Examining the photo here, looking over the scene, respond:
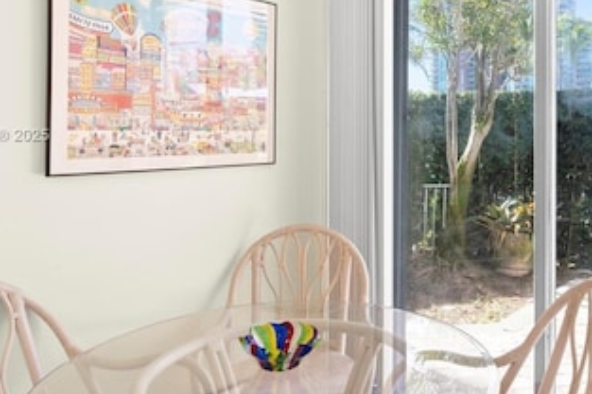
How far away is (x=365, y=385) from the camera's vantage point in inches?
57.9

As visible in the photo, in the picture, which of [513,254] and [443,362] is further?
[513,254]

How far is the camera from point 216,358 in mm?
1679

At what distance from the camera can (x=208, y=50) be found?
2.36 metres

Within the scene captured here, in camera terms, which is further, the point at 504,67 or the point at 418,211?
the point at 418,211

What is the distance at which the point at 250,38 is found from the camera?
2.49m

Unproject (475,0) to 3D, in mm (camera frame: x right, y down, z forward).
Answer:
(727, -797, 2278)

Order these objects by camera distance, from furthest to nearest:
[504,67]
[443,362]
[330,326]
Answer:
[504,67] → [330,326] → [443,362]

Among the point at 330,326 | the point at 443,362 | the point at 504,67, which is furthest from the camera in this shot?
the point at 504,67

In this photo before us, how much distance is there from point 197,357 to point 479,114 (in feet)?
4.49

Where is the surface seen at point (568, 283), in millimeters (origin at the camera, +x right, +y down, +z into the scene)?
(995, 319, 2078)

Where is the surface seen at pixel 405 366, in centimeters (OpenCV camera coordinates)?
(29, 43, 155)

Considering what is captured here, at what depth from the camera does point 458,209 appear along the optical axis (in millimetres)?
2422

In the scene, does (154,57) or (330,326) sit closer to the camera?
(330,326)

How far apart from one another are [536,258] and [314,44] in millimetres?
1377

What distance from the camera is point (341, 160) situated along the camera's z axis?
270 centimetres

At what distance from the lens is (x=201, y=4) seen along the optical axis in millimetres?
2322

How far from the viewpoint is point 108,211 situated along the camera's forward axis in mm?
2192

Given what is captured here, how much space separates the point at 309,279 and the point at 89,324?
933 millimetres

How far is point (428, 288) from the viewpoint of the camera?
2595 mm

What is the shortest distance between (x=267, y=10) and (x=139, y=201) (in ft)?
3.09

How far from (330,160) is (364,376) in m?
1.39

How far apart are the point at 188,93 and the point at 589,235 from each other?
61.5 inches
